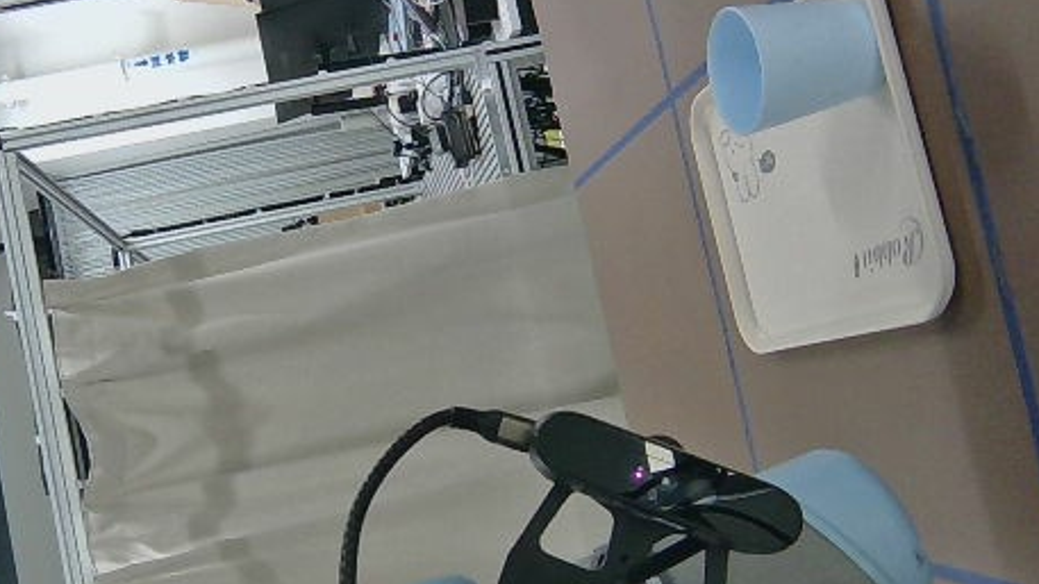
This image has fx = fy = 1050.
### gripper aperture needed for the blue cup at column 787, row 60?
6.4 cm

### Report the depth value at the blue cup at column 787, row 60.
59.4 cm

